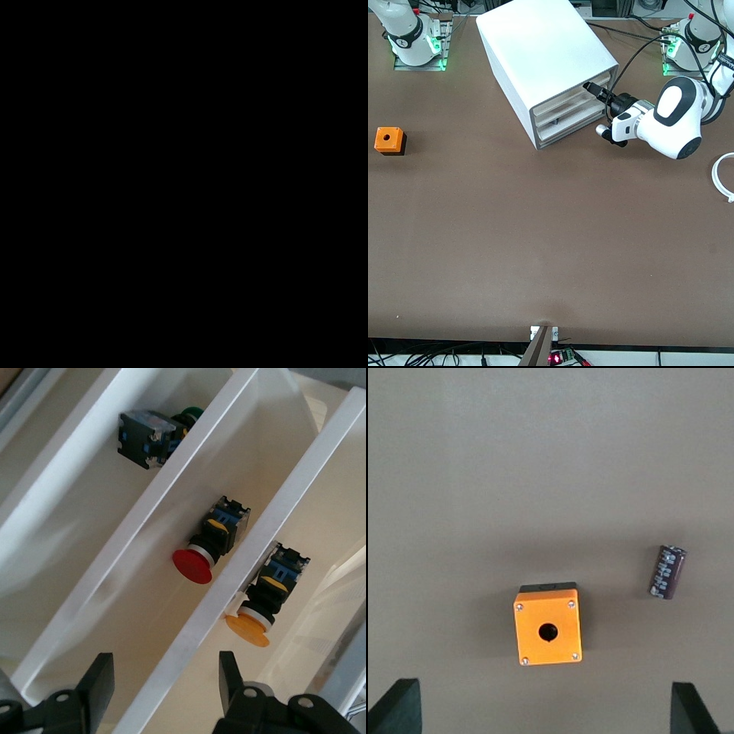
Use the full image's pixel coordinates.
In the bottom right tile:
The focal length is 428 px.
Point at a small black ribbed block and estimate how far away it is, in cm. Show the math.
Pixel: (668, 571)
Opposite edges: (659, 597), (673, 547)
Apparent size = √((673 - 659)² + (597 - 547)²) = 52 px
True size ≈ 6.2 cm
Distance from the camera = focal length × true size / apparent size = 428 × 6.2 / 52 = 51.0 cm
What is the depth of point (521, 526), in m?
0.52
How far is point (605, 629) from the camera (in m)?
0.55
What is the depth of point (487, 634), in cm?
54.9
